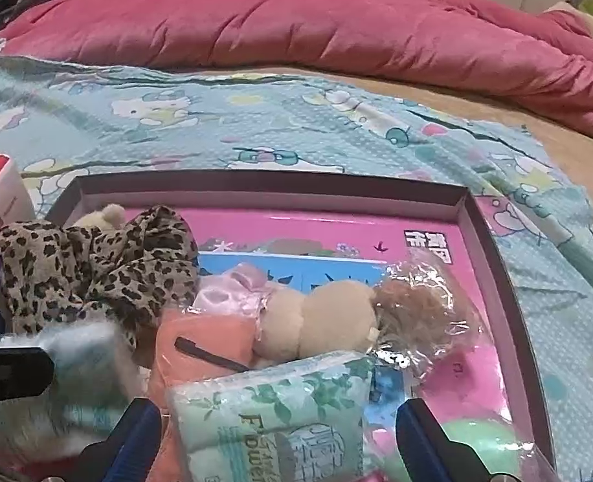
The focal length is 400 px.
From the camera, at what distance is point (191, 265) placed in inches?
7.77

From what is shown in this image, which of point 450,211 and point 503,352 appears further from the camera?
point 450,211

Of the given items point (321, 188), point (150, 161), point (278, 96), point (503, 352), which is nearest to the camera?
point (503, 352)

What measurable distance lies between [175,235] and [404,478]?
0.159 metres

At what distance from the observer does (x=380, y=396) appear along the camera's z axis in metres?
0.183

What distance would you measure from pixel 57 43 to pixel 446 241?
0.567 metres

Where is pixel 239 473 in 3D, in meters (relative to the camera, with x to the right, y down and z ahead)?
(-0.018, 0.075, 0.114)

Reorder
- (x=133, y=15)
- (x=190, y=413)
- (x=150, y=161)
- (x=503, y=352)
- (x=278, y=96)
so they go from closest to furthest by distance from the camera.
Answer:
(x=190, y=413) → (x=503, y=352) → (x=150, y=161) → (x=278, y=96) → (x=133, y=15)

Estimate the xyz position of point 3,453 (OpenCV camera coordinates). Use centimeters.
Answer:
(-12.6, 8.6, 11.9)

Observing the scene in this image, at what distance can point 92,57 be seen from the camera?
1.510ft

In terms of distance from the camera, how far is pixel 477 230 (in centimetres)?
25.5

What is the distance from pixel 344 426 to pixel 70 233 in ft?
0.489

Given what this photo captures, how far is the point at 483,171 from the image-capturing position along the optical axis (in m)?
0.368

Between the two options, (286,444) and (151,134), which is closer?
(286,444)

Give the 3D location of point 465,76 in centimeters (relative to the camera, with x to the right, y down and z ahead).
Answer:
(24.8, -25.3, 52.4)

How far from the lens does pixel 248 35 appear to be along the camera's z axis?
48.7cm

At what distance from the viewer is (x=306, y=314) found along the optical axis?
0.183m

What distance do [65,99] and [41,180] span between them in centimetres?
14.9

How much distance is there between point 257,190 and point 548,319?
23.6 cm

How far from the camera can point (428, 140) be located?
0.384 metres

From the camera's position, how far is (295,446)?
121mm

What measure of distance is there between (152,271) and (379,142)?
270mm

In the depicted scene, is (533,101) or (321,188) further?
(533,101)
